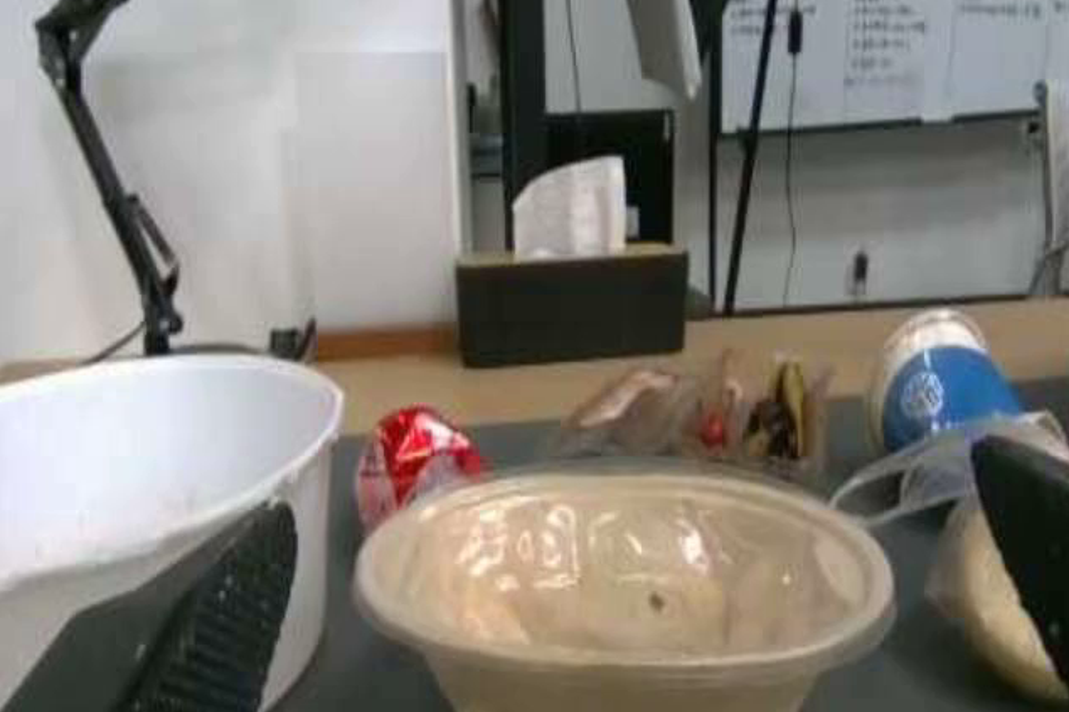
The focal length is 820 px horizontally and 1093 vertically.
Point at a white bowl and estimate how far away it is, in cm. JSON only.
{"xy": [630, 628], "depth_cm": 36.8}
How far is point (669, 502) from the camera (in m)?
0.387
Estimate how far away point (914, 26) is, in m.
2.681
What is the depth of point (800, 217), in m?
3.085
